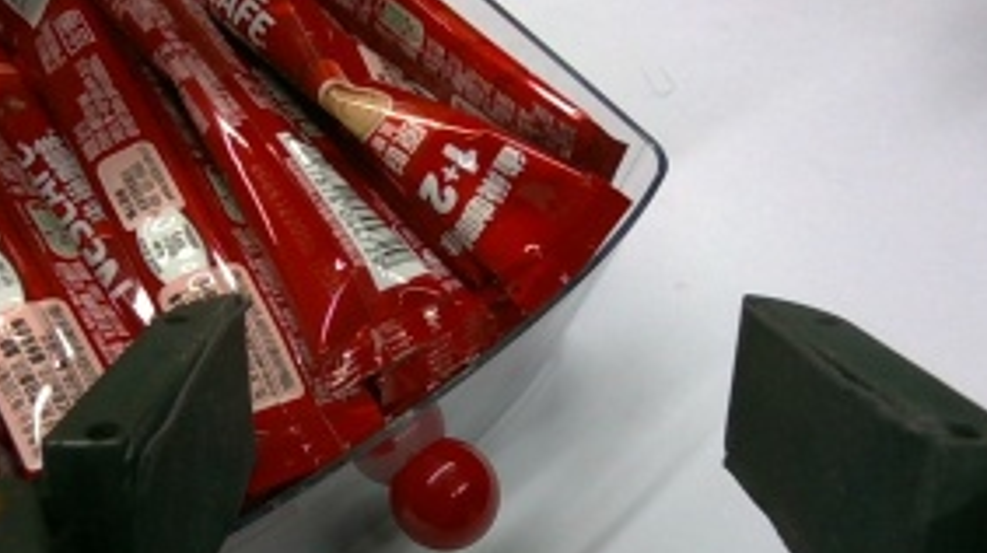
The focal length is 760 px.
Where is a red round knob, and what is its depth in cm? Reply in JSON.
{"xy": [442, 488], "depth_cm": 12.1}
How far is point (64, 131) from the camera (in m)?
0.133
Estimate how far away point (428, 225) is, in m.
0.131
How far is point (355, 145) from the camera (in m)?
0.136
